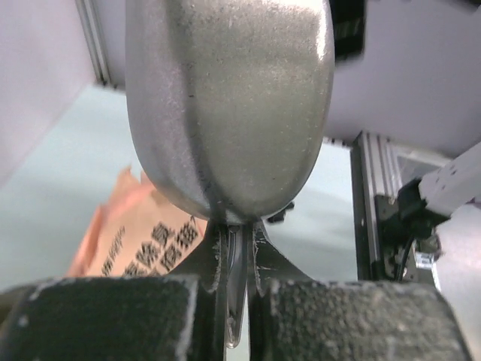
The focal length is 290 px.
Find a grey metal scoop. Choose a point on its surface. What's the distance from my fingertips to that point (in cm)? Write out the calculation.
Where the fingertips would meet: at (239, 217), depth ≈ 14.9 cm
Grey metal scoop: at (229, 77), depth ≈ 8.8 cm
Ahead = object depth - fingertip depth = 8.8 - 14.9 = -6.1 cm
Right of the fingertips ≈ -0.2 cm
Down from the fingertips ≈ -4.9 cm
Straight-line distance = √(ahead² + right² + down²) = √((-6.1)² + (-0.2)² + (-4.9)²) = 7.8 cm
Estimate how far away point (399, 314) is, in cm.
3.2
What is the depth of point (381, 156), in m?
0.764
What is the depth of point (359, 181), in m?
0.711
